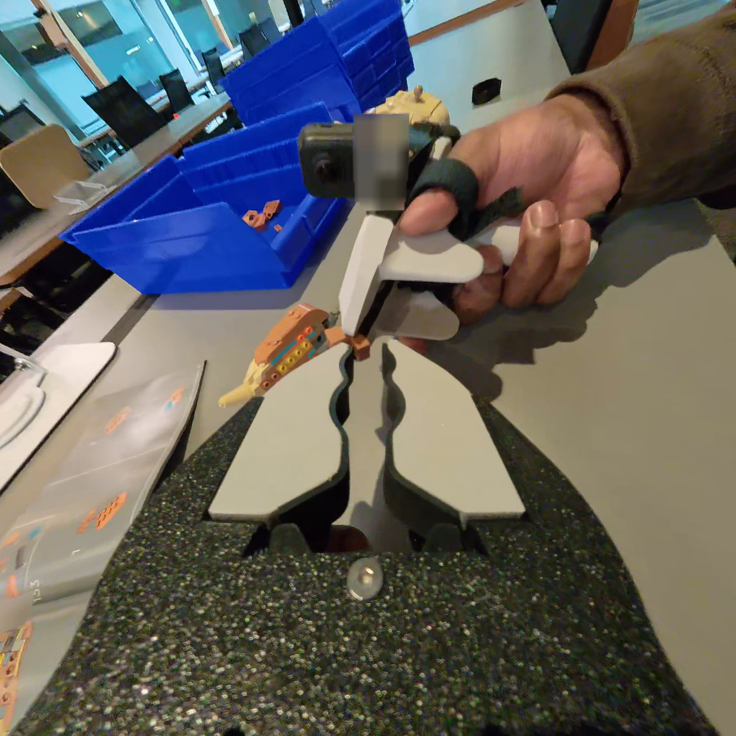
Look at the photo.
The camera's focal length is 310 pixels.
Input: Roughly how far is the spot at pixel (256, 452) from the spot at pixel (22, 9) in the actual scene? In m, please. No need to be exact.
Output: 8.11 m.
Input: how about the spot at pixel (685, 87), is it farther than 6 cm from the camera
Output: Yes.
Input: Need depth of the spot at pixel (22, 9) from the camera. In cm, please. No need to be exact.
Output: 430 cm.
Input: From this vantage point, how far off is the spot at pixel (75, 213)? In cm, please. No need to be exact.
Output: 144 cm.
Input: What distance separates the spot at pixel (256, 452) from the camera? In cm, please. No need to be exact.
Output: 8 cm.
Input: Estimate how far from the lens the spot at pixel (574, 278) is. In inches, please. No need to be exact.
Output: 7 in.
